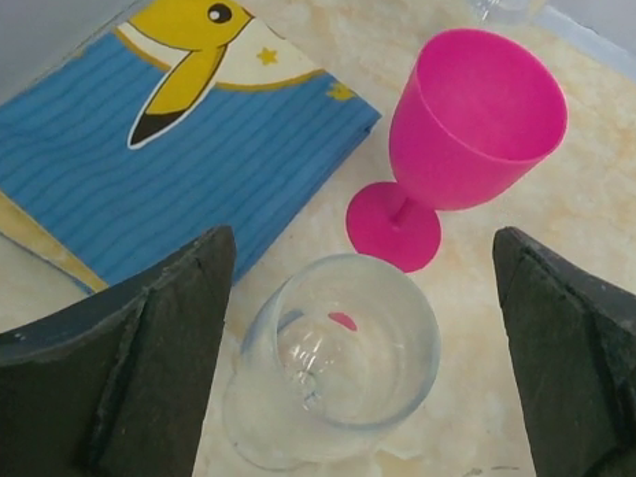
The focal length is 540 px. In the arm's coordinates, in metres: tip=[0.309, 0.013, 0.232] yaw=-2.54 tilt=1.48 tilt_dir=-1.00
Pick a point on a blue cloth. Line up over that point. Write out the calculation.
Blue cloth: at (250, 156)
Going straight down, the gripper lands at: (267, 399)
Error right in the picture ≈ -0.033 m
Error up in the picture ≈ 0.156 m
Picture right, in the arm's axes = (cos(yaw), sin(yaw)) = (cos(-2.54), sin(-2.54)) = (-0.824, -0.566)
Picture up, in the arm's axes = (-sin(yaw), cos(yaw)) = (0.566, -0.824)
Move = error right * picture right + error up * picture up = -0.033 * (-0.824, -0.566) + 0.156 * (0.566, -0.824) = (0.115, -0.110) m
New position = tip + move = (0.309, 0.013) + (0.115, -0.110) = (0.424, -0.097) m
Distance to move = sqrt(0.115^2 + (-0.110)^2) = 0.159 m
Lined up already (within 0.02 m)? 0.159 >= 0.02, so no
